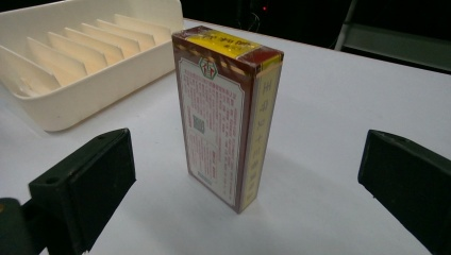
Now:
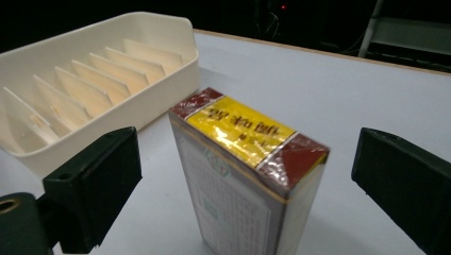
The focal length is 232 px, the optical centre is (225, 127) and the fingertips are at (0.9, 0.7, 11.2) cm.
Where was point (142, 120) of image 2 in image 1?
[133, 83]
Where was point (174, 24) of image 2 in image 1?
[165, 3]
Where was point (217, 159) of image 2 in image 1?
[208, 64]
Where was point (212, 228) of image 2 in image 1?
[198, 148]
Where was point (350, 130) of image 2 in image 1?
[314, 99]
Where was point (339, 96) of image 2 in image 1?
[308, 74]
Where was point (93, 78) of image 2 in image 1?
[88, 41]
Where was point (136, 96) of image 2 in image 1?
[130, 59]
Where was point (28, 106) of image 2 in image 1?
[28, 59]
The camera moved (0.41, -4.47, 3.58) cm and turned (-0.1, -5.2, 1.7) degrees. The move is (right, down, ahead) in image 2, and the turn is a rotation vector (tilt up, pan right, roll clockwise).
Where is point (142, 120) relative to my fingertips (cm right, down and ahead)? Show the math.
Same point in image 1: (133, 83)
Lens distortion: small
Without the rotation = (133, 83) rotated by (0.1, 5.2, -1.7) degrees = (155, 86)
Parallax in y = 86 - 120 = -34 px
Pixels from centre = 86 - 127 = -41 px
Depth = (focal length * move down - pixels from centre * move ahead) / parallax = (232 * (-4.47) - (-41) * 3.58) / (-34) = (-1037.04 - (-146.78)) / (-34) = -890.26 / (-34) = 26.2 cm
Right of the camera = (x - centre x) * depth / focal length = (142 - 225) * 26.2 / 232 = -9.4 cm
Down from the camera = (y - centre y) * depth / focal length = (120 - 127) * 26.2 / 232 = -0.8 cm
Offset = (right, down, depth) - fingertips = (-9.4, -0.8, 26.2) - (0.9, 0.7, 11.2) = (-10.3, -1.5, 15.0) cm
Between the fingers? no
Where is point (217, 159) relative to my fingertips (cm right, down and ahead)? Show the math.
Same point in image 1: (208, 64)
Lens distortion: small
Without the rotation = (208, 64) rotated by (0.1, 5.2, -1.7) degrees = (227, 64)
Parallax in y = 64 - 159 = -95 px
Pixels from centre = 64 - 127 = -63 px
Depth = (focal length * move down - pixels from centre * move ahead) / parallax = (232 * (-4.47) - (-63) * 3.58) / (-95) = (-1037.04 - (-225.54)) / (-95) = -811.5 / (-95) = 8.5 cm
Right of the camera = (x - centre x) * depth / focal length = (217 - 225) * 8.5 / 232 = -0.3 cm
Down from the camera = (y - centre y) * depth / focal length = (159 - 127) * 8.5 / 232 = 1.2 cm
Offset = (right, down, depth) - fingertips = (-0.3, 1.2, 8.5) - (0.9, 0.7, 11.2) = (-1.2, 0.5, -2.7) cm
Between the fingers? maybe
